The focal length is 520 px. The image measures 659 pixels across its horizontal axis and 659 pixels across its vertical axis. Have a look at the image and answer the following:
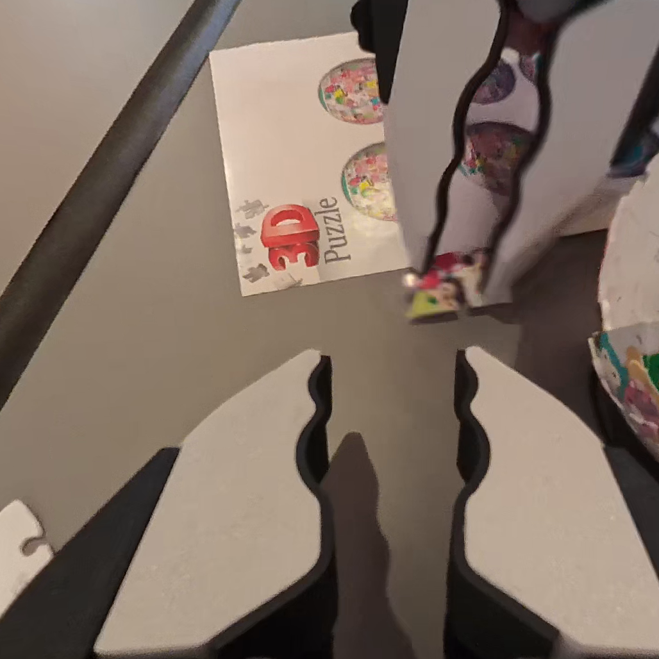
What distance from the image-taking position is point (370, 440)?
16.8cm

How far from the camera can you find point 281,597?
2.55 inches

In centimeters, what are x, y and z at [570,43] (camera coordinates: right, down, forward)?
(6.6, -7.6, 14.2)

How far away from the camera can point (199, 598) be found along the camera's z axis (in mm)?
66

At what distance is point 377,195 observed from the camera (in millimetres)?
226

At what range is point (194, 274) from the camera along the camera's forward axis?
212 millimetres

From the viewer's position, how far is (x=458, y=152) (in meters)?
0.166

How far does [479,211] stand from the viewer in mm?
212

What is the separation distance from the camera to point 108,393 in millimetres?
188

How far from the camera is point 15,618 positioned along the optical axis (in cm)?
6.7
